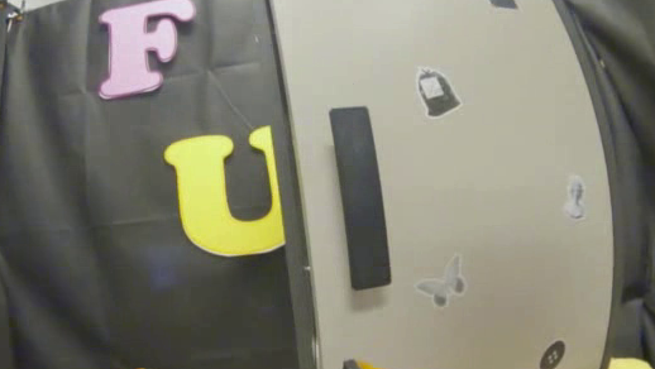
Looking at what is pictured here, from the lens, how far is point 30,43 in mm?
1044

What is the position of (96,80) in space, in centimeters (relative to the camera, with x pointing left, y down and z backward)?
(69.5, -37.0, -105.2)

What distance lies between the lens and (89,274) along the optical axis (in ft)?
3.055

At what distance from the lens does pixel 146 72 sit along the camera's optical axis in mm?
1078

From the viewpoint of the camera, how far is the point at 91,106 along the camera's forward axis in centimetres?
103.1

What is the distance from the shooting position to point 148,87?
1.068m

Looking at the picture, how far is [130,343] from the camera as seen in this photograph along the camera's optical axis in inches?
36.10

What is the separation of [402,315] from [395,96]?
10.88 inches

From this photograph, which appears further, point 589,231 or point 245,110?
point 245,110

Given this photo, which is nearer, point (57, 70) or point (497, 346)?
point (497, 346)

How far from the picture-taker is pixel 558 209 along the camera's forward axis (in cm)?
45.7

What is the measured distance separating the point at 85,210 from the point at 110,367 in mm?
518

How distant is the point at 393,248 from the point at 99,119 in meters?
0.991

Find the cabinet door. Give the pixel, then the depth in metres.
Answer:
[455, 190], 0.445 metres

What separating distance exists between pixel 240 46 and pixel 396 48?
79.0cm

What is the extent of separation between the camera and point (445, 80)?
458mm

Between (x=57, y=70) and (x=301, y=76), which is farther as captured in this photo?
(x=57, y=70)

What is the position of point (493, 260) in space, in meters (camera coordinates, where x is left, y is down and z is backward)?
(-0.199, 0.100, -0.441)
